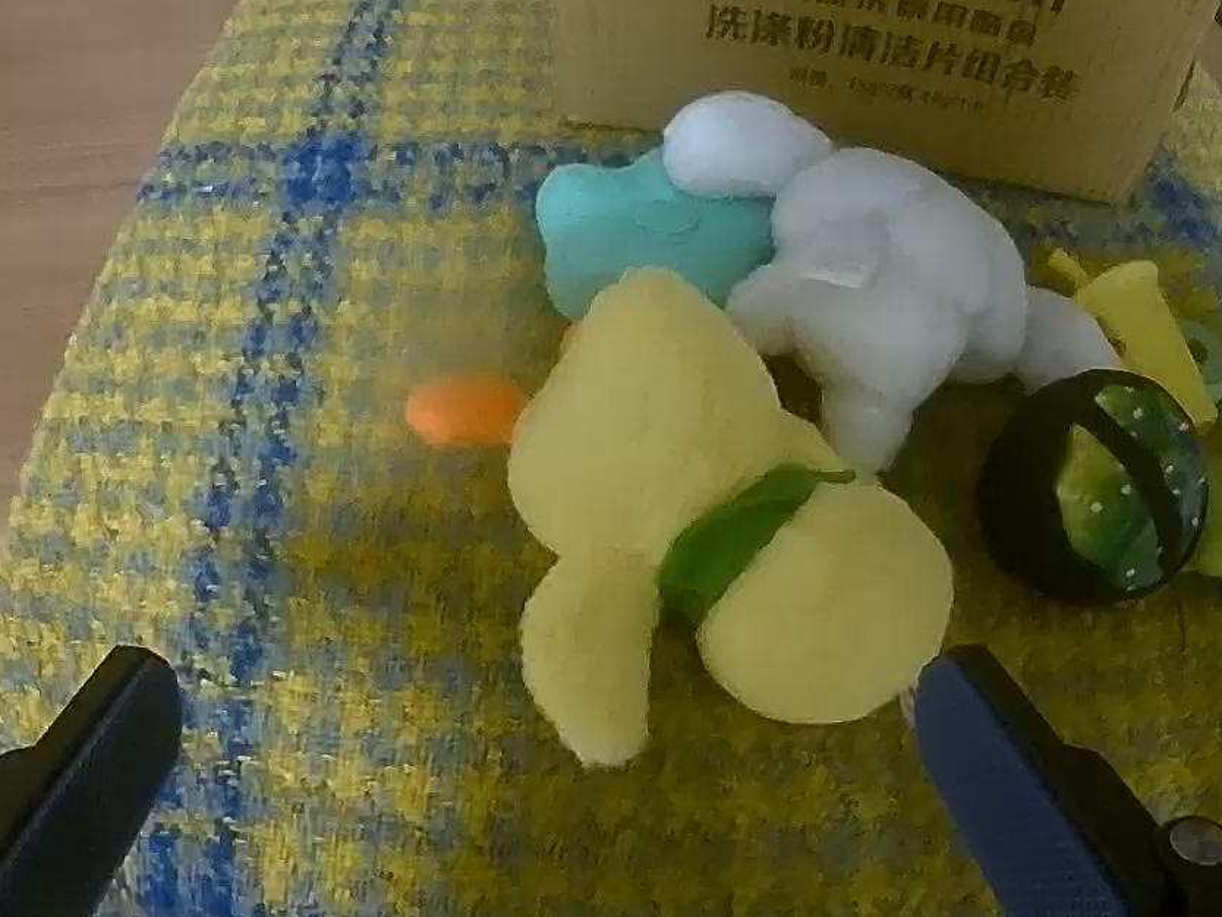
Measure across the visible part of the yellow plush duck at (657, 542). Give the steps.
Actual size ≈ 9.7 cm
Endpoints: (526, 403), (829, 723)
Size in pixels = √((829 - 526)² + (723 - 403)²) = 441 px
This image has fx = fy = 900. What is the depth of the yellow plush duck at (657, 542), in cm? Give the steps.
Distance = focal length · actual size / size in pixels = 900 · 9.7 / 441 = 19.8 cm
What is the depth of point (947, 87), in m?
0.280
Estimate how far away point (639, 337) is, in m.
0.193
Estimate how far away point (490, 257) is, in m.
0.295
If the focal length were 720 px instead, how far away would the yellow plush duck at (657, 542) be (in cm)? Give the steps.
Distance = focal length · actual size / size in pixels = 720 · 9.7 / 441 = 15.8 cm
